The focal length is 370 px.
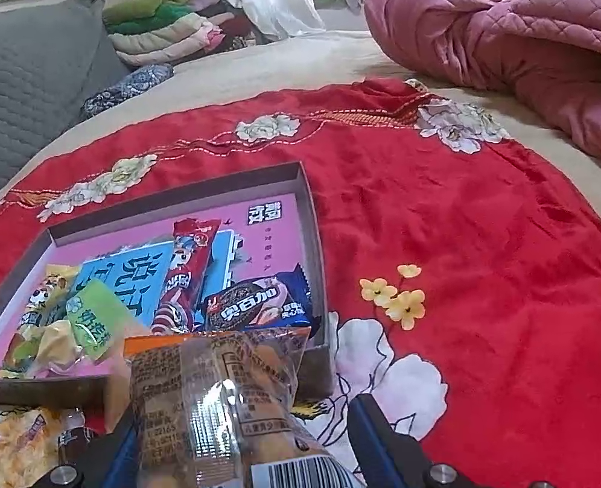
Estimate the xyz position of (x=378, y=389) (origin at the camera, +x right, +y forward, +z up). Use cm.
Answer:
(4.0, 17.1, -7.0)

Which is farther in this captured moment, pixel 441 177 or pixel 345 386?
pixel 441 177

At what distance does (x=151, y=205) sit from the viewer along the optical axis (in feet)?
1.180

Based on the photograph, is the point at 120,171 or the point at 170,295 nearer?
the point at 170,295

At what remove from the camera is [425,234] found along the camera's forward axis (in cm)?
26.7

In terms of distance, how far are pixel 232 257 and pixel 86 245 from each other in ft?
0.622

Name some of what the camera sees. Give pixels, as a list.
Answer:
- pink quilt (591, 63)
- orange-edged clear snack packet (217, 377)

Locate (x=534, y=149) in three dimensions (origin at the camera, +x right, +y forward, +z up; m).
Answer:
(0.313, 0.413, 0.138)

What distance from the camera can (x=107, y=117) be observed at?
962 mm

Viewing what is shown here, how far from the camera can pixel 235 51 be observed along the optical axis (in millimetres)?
1595

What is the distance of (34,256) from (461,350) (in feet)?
1.337

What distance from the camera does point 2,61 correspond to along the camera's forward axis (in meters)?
0.790

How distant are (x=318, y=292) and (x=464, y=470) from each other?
0.405 ft

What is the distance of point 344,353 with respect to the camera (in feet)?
0.645

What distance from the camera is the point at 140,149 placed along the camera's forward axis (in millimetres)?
567

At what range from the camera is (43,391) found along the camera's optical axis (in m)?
0.172

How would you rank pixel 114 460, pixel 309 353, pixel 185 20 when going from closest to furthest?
pixel 114 460 < pixel 309 353 < pixel 185 20

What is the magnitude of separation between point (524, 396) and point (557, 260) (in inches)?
5.29
